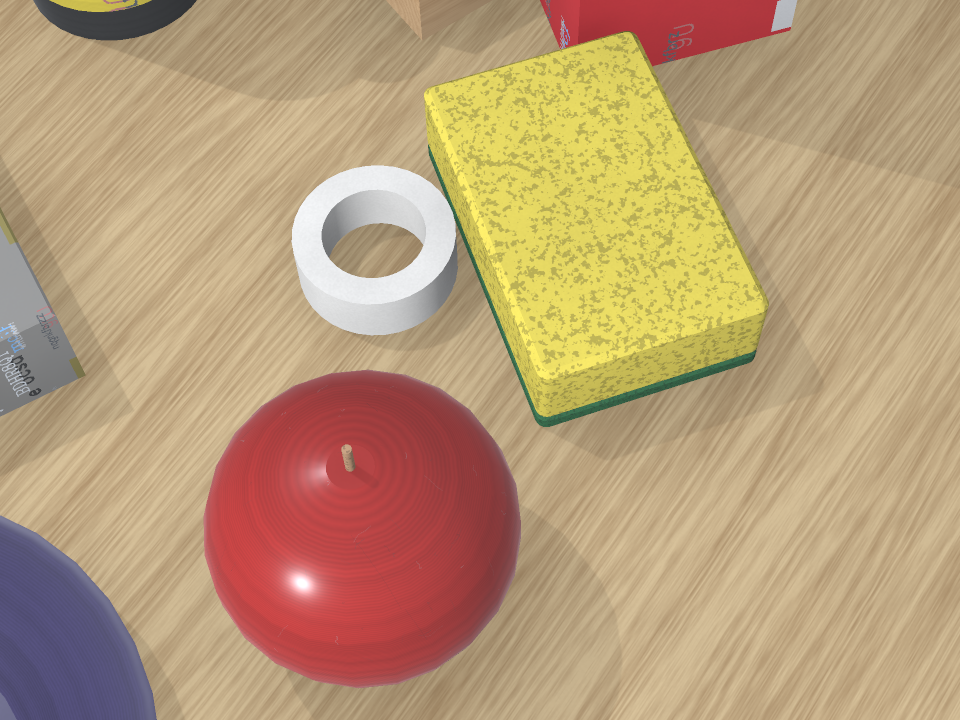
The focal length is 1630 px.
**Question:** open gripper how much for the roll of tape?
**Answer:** 4.9cm

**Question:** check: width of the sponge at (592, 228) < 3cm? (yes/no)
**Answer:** no

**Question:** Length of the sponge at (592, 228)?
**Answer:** 11.2cm

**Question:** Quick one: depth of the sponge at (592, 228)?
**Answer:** 48.1cm

